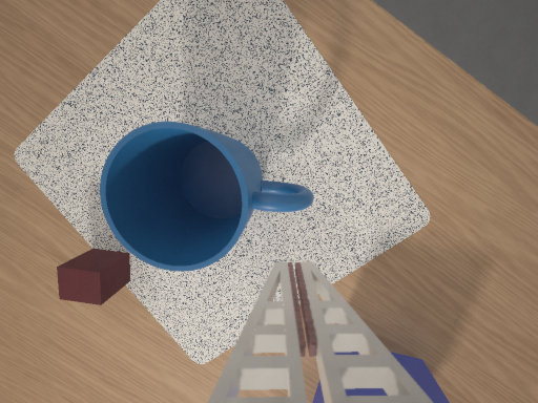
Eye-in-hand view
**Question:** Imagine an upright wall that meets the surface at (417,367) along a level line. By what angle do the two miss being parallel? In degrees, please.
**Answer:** 0 degrees

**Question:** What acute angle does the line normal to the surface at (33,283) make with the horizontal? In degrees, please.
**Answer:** 90 degrees

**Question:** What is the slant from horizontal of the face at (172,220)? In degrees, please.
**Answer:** 88 degrees

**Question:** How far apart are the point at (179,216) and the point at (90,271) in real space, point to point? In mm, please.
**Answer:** 83 millimetres

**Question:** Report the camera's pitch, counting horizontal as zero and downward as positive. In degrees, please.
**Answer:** 77 degrees

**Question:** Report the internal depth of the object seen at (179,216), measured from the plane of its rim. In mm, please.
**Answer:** 85 millimetres

